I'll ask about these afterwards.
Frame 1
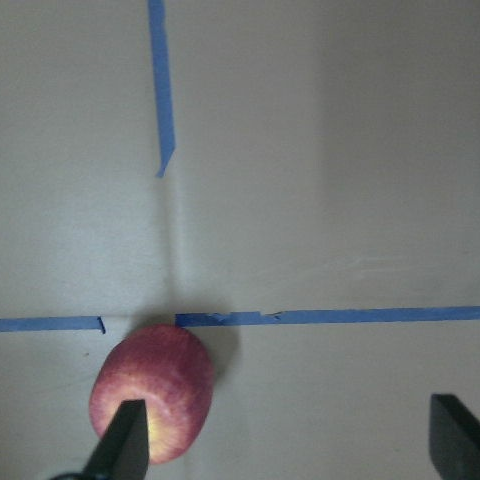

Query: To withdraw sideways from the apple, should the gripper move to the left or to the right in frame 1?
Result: right
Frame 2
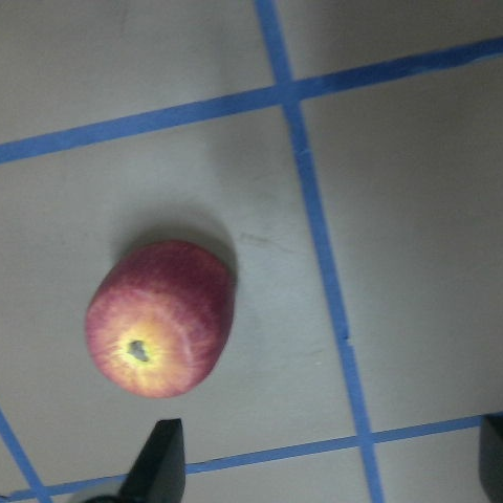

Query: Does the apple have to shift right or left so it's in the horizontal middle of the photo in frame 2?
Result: right
